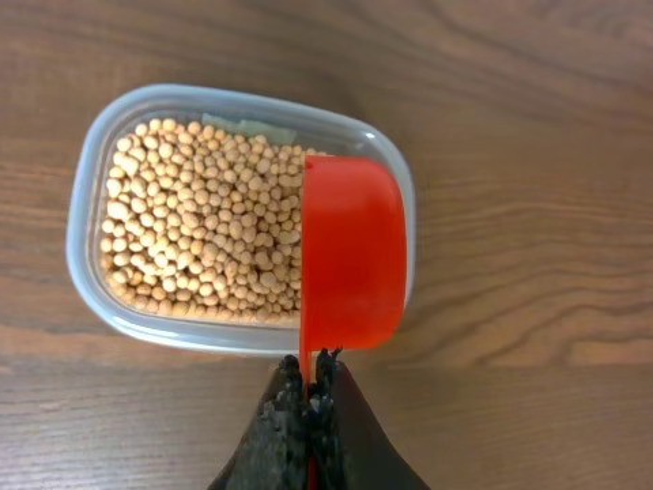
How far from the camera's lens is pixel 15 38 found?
0.798ft

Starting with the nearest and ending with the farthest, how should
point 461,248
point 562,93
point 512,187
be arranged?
point 461,248
point 512,187
point 562,93

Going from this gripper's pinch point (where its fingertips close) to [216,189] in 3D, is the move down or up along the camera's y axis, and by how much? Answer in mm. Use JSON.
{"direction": "up", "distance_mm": 61}

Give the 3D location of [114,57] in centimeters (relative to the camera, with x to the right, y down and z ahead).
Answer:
(-13.0, -11.5, 26.1)

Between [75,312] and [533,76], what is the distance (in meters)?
0.39

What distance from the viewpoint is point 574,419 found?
33.7 centimetres

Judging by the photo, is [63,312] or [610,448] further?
[610,448]

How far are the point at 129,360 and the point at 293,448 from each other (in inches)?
8.05

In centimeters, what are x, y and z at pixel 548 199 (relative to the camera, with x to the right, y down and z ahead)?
(17.6, -3.6, 36.1)

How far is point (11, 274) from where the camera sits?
0.23m

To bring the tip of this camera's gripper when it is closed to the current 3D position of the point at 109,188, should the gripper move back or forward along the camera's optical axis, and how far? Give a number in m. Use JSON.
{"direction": "forward", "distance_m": 0.098}

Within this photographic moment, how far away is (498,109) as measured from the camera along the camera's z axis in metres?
0.36

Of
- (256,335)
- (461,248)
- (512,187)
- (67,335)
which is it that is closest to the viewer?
(256,335)

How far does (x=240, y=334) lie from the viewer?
197 mm

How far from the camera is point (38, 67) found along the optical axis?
9.65 inches

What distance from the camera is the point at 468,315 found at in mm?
319

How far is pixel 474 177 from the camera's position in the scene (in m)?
0.34

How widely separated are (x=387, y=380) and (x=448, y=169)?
0.16 m

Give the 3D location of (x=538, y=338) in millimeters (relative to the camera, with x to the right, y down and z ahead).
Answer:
(156, 69, 337)

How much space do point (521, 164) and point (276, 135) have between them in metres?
0.22

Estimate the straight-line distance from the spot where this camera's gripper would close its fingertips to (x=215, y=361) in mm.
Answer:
174

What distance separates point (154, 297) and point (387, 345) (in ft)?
0.52

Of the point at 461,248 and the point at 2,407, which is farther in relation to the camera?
the point at 461,248

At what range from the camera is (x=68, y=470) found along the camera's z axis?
0.725ft

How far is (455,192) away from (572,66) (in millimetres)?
178

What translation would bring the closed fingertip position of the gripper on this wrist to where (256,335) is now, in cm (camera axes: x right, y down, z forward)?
(-2.5, 0.7, 10.6)
